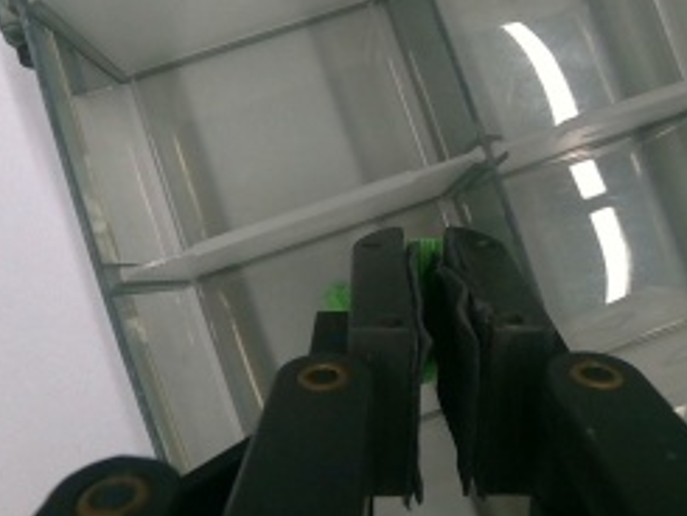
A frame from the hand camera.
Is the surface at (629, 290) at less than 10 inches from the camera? Yes.
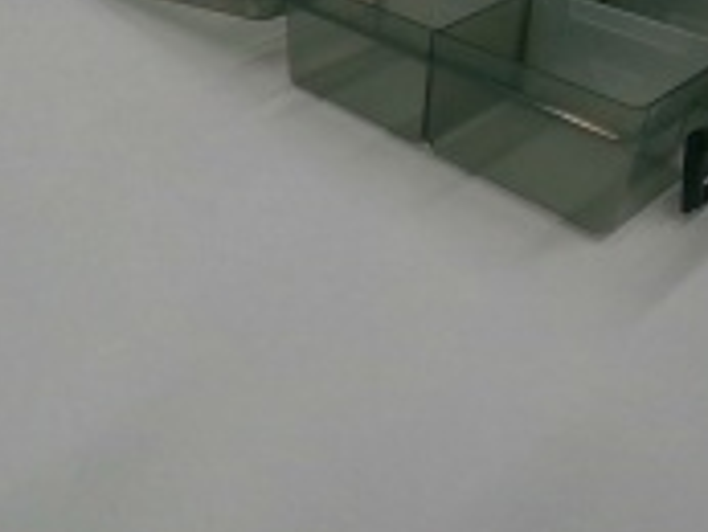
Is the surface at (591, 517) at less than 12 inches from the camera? Yes.
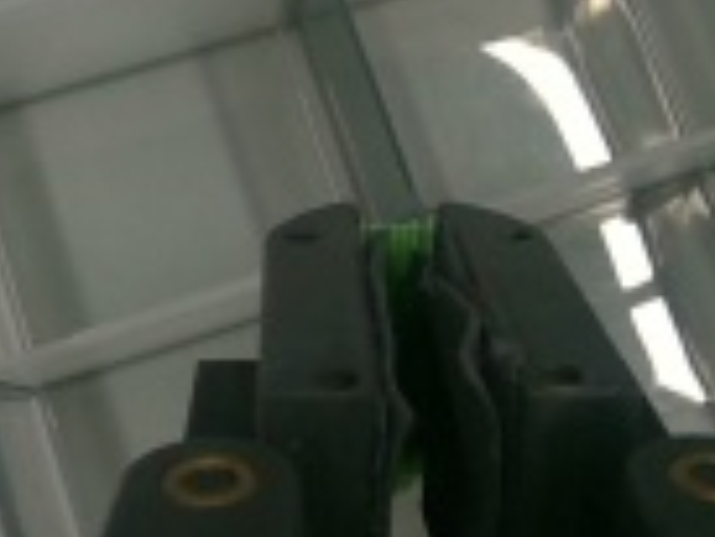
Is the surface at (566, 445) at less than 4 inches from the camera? Yes.
